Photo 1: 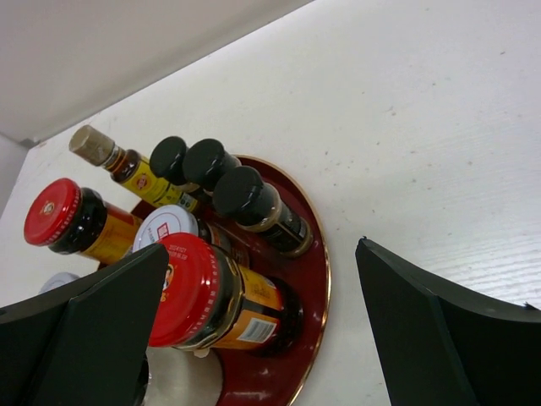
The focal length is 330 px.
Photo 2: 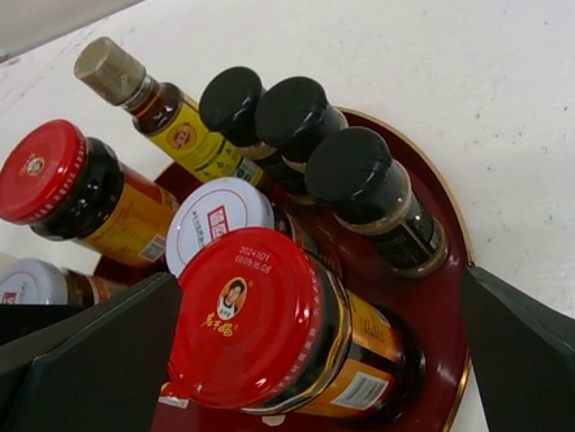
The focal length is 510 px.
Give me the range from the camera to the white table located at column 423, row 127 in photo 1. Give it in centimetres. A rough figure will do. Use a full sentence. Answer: In camera coordinates, the white table located at column 423, row 127 in photo 1 has a depth of 31 cm.
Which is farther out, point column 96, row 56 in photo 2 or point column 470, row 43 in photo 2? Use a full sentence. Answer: Out of point column 96, row 56 in photo 2 and point column 470, row 43 in photo 2, the one further from the camera is point column 470, row 43 in photo 2.
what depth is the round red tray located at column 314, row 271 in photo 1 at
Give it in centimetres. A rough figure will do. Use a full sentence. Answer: Seen from the camera, the round red tray located at column 314, row 271 in photo 1 lies at a depth of 29 cm.
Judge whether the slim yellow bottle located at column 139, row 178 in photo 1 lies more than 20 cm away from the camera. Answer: yes
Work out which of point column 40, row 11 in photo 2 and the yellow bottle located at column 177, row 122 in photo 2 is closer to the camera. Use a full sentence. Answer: Of point column 40, row 11 in photo 2 and the yellow bottle located at column 177, row 122 in photo 2, nearest the camera position is the yellow bottle located at column 177, row 122 in photo 2.
